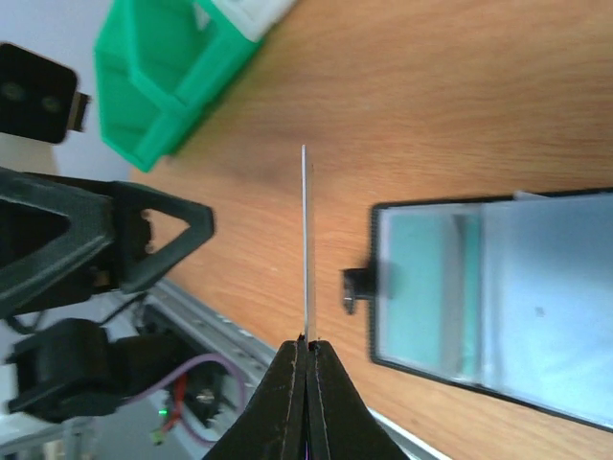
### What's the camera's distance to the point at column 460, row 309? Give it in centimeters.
Approx. 19.9 centimeters.

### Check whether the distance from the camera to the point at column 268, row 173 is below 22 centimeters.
No.

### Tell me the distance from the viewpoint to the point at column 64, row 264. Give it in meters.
Approx. 0.135 meters.

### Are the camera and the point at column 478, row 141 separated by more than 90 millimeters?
Yes.

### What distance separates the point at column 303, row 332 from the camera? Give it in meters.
Approx. 0.299 meters.

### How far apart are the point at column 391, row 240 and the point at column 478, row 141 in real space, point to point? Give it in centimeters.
Approx. 7.4 centimeters.

